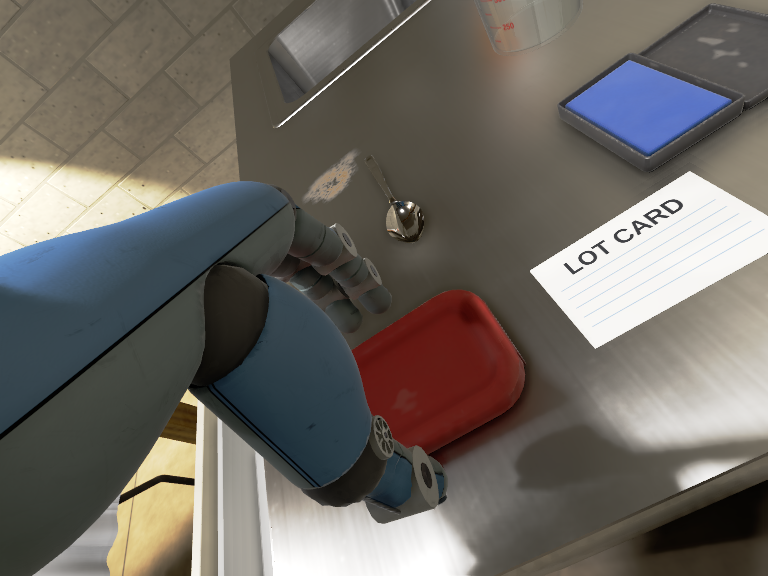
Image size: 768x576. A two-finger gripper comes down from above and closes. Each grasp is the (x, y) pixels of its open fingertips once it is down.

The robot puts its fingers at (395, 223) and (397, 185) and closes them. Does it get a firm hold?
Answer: No

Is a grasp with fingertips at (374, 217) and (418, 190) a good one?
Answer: Yes

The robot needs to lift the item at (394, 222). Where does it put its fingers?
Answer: [[381, 205], [402, 191]]

